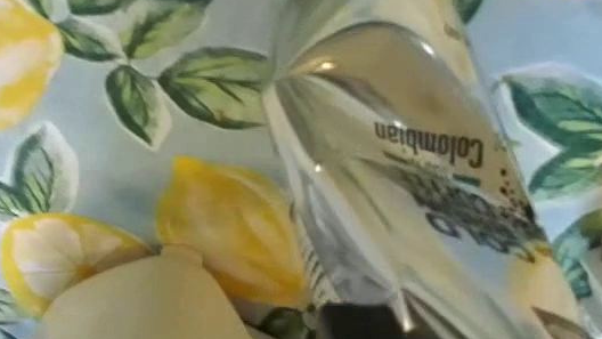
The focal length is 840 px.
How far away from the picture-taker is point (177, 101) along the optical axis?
1.002 feet

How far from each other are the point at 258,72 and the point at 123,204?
0.277 feet

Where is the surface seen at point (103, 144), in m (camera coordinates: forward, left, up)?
(0.319, 0.076, 0.010)

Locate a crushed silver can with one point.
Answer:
[413, 174]

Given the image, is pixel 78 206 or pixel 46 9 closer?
pixel 46 9

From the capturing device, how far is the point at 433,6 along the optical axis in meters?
0.241

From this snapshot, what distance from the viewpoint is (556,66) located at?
0.290 metres

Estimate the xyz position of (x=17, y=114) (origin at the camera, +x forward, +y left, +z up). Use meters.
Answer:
(0.313, 0.108, 0.021)

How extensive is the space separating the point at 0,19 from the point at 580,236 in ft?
0.753

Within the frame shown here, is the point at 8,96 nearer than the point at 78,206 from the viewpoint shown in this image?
Yes

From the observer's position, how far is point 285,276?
35.3cm

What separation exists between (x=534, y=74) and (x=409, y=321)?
147 mm

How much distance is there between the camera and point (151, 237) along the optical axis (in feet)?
1.140

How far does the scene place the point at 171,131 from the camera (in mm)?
314

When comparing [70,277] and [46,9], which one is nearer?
[46,9]

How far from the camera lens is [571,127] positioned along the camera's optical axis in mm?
304

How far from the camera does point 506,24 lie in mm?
282

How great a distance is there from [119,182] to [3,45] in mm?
69
